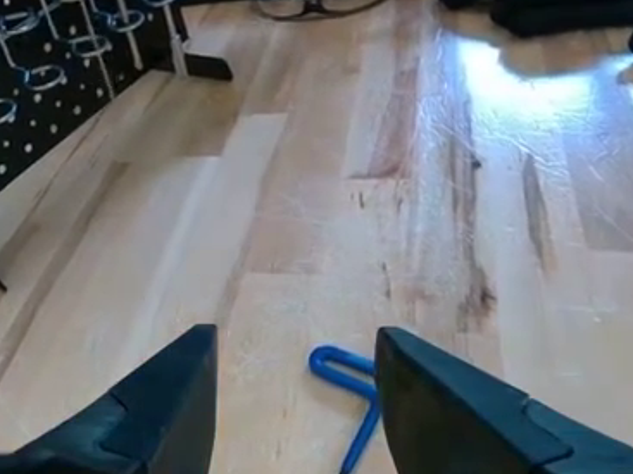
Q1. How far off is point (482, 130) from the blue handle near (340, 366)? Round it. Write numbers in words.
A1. twenty centimetres

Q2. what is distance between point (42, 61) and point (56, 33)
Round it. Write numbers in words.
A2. two centimetres

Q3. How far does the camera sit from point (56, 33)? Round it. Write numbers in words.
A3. thirty-seven centimetres

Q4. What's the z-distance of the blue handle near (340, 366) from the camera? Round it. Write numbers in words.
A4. twenty-six centimetres

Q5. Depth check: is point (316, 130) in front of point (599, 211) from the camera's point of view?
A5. no

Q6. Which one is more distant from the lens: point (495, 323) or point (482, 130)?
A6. point (482, 130)

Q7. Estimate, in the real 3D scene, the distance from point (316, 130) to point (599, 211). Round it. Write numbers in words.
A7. eighteen centimetres

